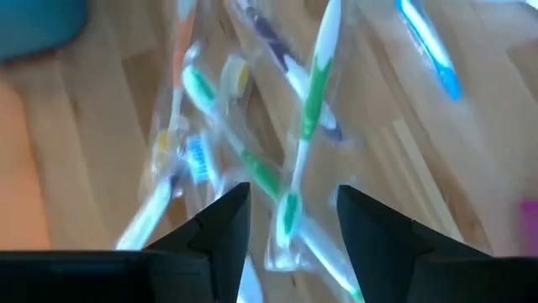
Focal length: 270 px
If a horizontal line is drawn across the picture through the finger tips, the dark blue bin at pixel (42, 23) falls above it.
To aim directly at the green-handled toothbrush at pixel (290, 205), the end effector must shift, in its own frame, down.
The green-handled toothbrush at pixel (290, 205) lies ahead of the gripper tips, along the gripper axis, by 1.6 inches.
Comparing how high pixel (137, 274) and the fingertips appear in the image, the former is lower.
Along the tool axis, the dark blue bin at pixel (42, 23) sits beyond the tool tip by 3.8 inches.
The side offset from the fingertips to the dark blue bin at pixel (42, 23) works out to 6.2 inches to the left.
